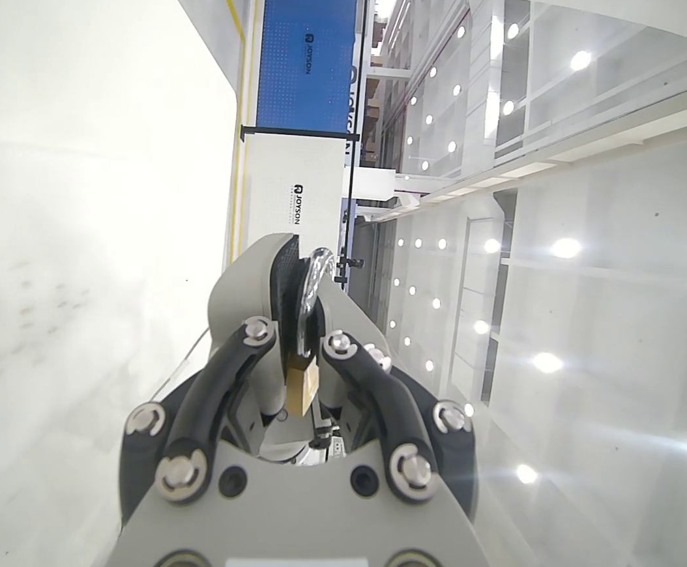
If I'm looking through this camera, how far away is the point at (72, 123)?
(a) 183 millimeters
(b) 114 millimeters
a
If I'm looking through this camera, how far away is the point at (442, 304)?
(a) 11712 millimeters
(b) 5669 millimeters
b
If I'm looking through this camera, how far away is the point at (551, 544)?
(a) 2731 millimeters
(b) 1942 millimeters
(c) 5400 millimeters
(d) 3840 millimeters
d
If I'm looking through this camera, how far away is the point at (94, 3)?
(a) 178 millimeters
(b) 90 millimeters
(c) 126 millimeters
a
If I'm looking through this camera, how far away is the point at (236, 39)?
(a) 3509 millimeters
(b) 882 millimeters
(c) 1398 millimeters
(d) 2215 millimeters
d
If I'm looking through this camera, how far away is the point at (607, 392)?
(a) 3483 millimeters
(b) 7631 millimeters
a
